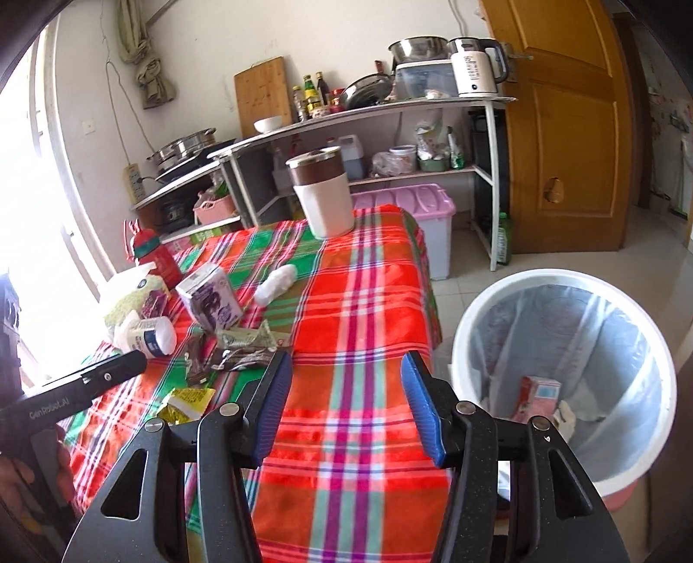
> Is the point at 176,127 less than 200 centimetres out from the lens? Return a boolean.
true
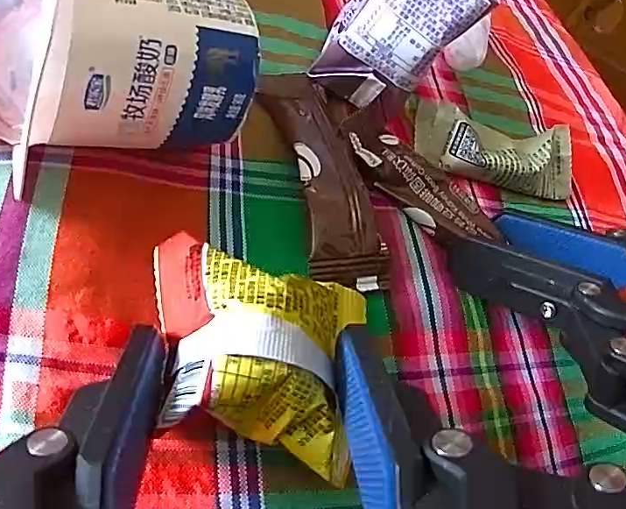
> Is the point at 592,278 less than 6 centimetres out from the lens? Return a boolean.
false
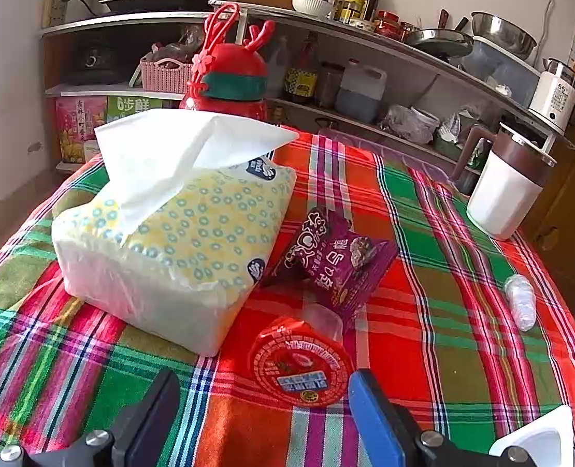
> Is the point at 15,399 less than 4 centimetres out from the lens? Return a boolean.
false
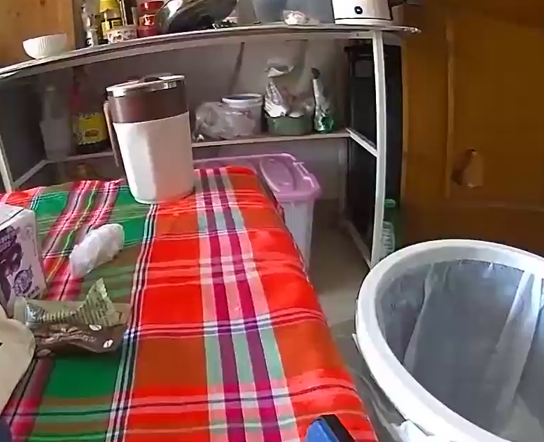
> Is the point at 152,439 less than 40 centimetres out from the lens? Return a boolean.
true
